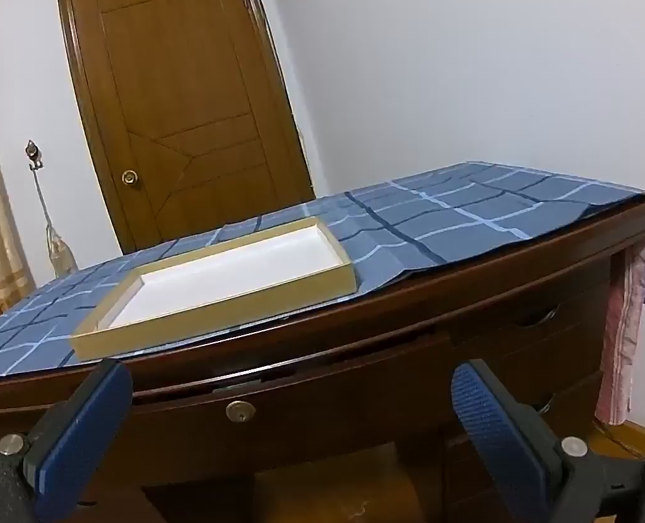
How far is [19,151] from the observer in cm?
122.6

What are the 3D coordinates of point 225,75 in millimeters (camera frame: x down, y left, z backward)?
(-871, 441, -1620)

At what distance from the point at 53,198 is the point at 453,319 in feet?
5.335

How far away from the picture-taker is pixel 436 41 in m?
0.836

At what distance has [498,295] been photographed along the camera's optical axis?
16.30 inches

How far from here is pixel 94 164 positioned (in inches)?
55.72

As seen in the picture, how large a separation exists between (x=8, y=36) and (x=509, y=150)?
196.2 cm

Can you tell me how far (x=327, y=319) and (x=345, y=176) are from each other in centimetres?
125.4

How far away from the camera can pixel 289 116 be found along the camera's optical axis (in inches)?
71.65

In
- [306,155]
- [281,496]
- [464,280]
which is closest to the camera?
[464,280]

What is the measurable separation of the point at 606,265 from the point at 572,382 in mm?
190

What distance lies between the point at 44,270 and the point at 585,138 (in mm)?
1908

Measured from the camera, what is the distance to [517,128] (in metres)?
0.733

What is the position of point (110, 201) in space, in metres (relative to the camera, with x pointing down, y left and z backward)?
(-0.255, 0.913, -1.482)

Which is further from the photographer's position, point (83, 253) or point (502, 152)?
point (83, 253)

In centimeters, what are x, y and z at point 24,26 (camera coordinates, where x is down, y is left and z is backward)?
(-104.7, 129.5, -109.0)

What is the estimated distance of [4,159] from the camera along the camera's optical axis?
3.913 feet

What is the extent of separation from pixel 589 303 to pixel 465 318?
219mm

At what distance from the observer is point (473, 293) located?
41.0 cm

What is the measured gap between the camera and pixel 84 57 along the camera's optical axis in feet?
4.194

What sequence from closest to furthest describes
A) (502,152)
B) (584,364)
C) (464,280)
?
1. (464,280)
2. (584,364)
3. (502,152)

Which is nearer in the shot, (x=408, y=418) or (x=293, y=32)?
(x=408, y=418)

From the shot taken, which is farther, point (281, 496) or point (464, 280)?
point (281, 496)
